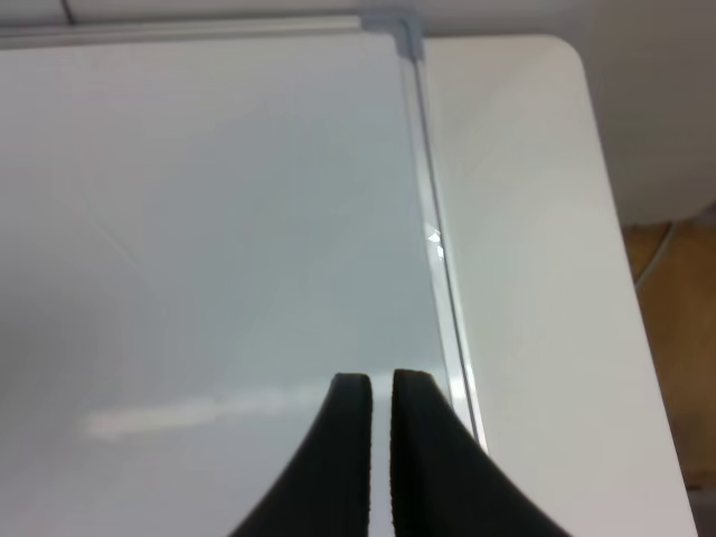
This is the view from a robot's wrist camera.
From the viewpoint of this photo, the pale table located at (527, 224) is 48.9 centimetres away.
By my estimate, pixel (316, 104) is 50.7 centimetres from the camera.
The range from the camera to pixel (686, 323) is 131.4 centimetres.
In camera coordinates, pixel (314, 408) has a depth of 10.3 centimetres.
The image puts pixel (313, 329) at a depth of 44.4 centimetres.
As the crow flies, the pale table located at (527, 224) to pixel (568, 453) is 15.9 centimetres.
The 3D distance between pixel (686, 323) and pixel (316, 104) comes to 106.4 centimetres.
